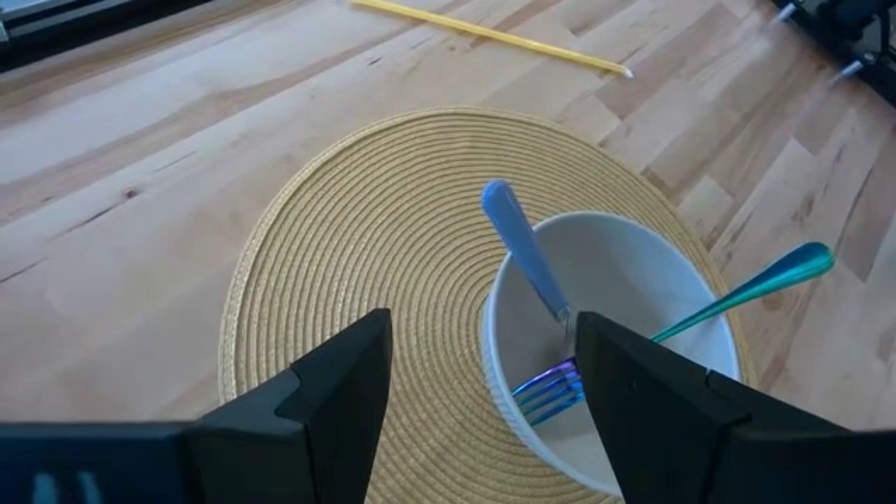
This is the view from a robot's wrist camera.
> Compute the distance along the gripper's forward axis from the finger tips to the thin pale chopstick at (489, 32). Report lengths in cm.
Around 41.4 cm
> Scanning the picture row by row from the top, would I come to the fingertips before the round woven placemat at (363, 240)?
No
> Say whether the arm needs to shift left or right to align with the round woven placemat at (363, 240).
Left
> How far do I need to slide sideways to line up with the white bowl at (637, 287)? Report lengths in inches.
4.9 in right
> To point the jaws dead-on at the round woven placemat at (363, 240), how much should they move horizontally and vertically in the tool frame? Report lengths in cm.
7.5 cm left and 4.6 cm down
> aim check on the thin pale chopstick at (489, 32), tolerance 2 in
No
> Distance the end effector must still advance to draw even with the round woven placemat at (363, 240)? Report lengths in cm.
Around 21.8 cm
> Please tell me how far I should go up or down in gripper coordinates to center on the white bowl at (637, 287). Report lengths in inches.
3.0 in down
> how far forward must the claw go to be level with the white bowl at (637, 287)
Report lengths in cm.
Around 20.3 cm
